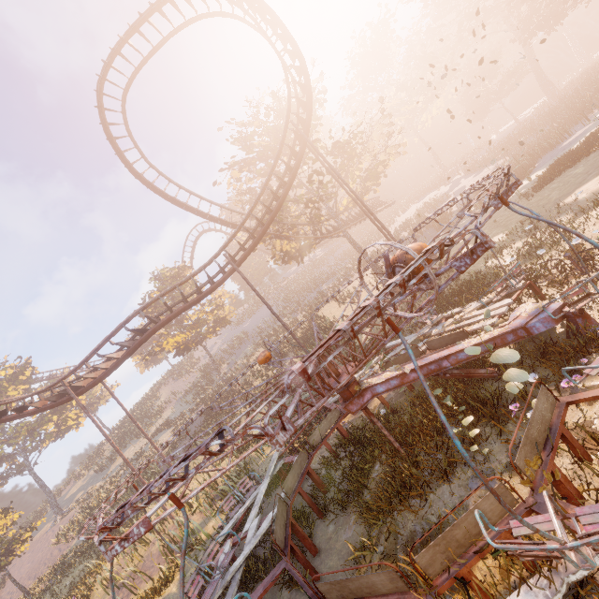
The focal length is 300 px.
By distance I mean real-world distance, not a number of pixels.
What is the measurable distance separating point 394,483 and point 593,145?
19902mm

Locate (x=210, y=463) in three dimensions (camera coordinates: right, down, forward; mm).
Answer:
(-1737, 3192, 5820)

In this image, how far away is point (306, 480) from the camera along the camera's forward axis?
10219mm

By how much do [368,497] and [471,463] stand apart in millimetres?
6687

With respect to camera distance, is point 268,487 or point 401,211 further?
point 401,211

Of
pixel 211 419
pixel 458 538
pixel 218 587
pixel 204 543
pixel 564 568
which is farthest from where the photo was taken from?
pixel 211 419

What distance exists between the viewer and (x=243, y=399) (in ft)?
93.4

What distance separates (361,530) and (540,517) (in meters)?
5.34

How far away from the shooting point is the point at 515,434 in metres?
4.06

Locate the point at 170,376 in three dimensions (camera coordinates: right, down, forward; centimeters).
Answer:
(-2499, 1499, 5816)

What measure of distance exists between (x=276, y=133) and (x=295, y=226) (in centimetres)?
739

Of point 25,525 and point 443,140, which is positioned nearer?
point 25,525

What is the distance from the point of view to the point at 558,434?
168 inches

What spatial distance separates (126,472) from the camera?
34.3 meters

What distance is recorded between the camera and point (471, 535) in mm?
3762

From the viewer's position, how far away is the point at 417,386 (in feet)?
32.9

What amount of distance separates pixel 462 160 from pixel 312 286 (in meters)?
33.7

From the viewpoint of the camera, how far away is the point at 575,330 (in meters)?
6.32

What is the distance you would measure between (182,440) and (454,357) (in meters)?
30.2

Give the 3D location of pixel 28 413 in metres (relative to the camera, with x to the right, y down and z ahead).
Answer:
(-14.32, 6.01, 15.83)

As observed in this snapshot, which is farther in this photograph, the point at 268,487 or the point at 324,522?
the point at 268,487

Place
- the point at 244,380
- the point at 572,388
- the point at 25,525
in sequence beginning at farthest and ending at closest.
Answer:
the point at 25,525, the point at 244,380, the point at 572,388

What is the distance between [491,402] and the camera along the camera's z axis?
6676 mm
